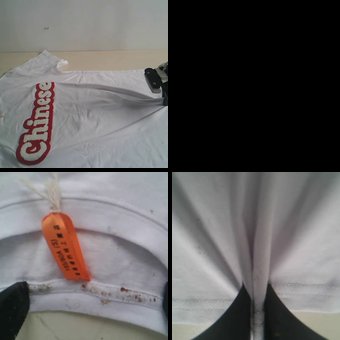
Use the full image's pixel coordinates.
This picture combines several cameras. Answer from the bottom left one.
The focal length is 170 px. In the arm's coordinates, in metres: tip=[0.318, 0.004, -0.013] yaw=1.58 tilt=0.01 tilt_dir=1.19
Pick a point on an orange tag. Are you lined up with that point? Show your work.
Orange tag: at (66, 247)
Spot straight below the gripper: (97, 293)
Gap right in the picture: about -0.019 m
Gap up in the picture: about 0.038 m
Picture right, in the arm's axes = (cos(yaw), sin(yaw)) = (cos(1.58), sin(1.58)) = (-0.009, 1.000)
Picture up, in the arm's axes = (-sin(yaw), cos(yaw)) = (-1.000, -0.009)
Move = gap right * picture right + gap up * picture up = -0.019 * (-0.009, 1.000) + 0.038 * (-1.000, -0.009) = (-0.038, -0.019) m
Goal = tip + move = (0.318, 0.004) + (-0.038, -0.019) = (0.280, -0.015) m
Distance to move = sqrt((-0.038)^2 + (-0.019)^2) = 0.042 m
Lined up (within 0.02 m)? 0.042 >= 0.02, so no
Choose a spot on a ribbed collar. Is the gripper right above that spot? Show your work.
Ribbed collar: at (131, 219)
Spot straight below the gripper: (97, 293)
Gap right in the picture: about 0.019 m
Gap up in the picture: about 0.051 m
Picture right, in the arm's axes = (cos(yaw), sin(yaw)) = (cos(1.58), sin(1.58)) = (-0.009, 1.000)
Picture up, in the arm's axes = (-sin(yaw), cos(yaw)) = (-1.000, -0.009)
Move = gap right * picture right + gap up * picture up = 0.019 * (-0.009, 1.000) + 0.051 * (-1.000, -0.009) = (-0.051, 0.019) m
Goal = tip + move = (0.318, 0.004) + (-0.051, 0.019) = (0.267, 0.023) m
Distance to move = sqrt((-0.051)^2 + 0.019^2) = 0.054 m
Lined up (within 0.02 m)? 0.054 >= 0.02, so no
